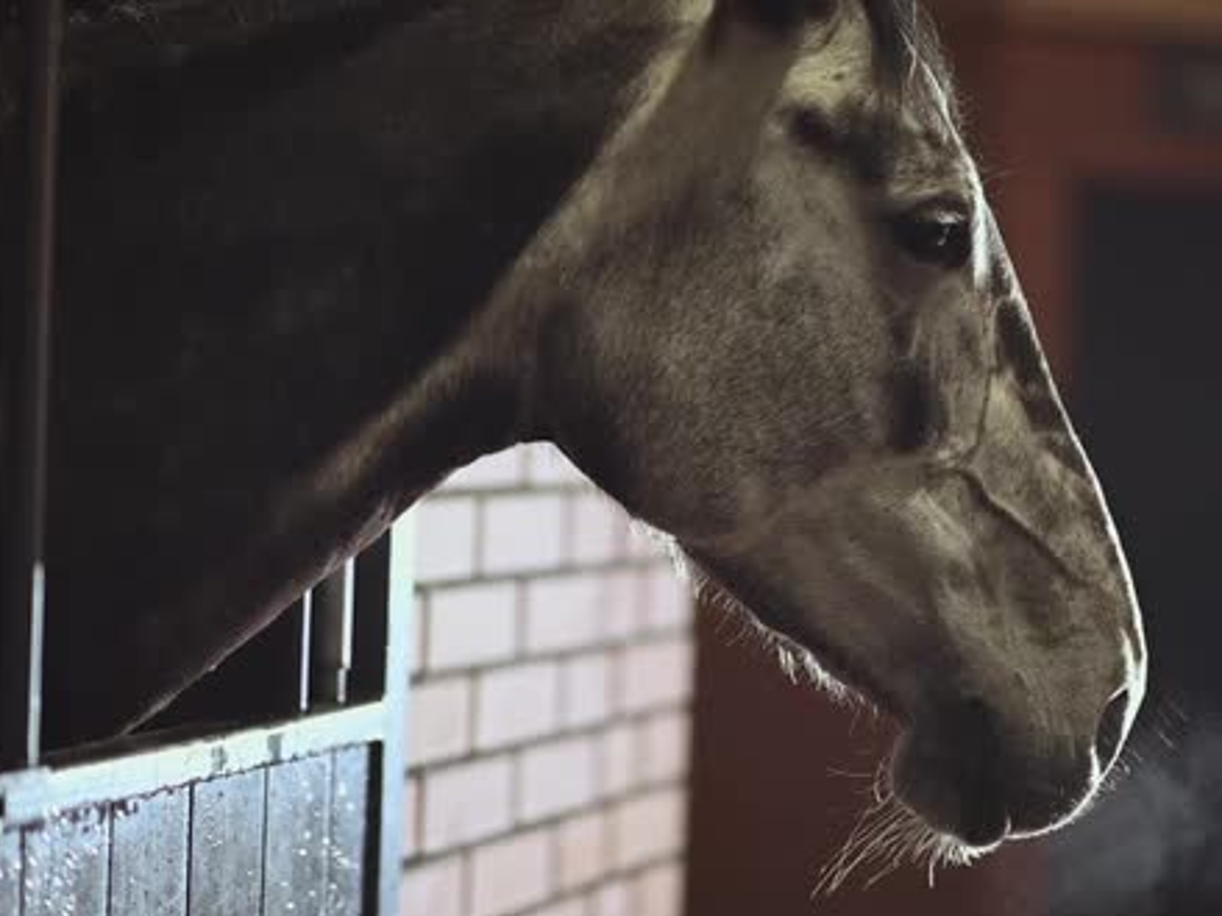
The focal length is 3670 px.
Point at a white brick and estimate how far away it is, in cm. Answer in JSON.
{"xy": [469, 625], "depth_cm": 384.5}
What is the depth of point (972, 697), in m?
2.72
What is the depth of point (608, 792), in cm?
441.9
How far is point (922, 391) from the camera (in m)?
2.71
